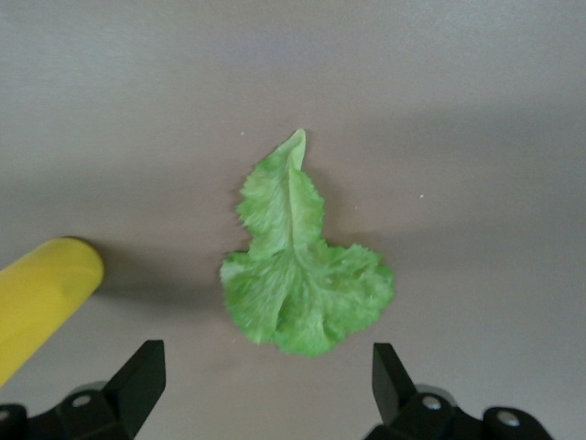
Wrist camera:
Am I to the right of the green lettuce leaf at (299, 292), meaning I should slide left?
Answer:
No
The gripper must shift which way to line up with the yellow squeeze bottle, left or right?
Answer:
Left
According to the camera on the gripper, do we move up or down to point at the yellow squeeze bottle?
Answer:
Up
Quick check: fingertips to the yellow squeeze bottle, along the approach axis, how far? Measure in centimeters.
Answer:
Approximately 4.5cm
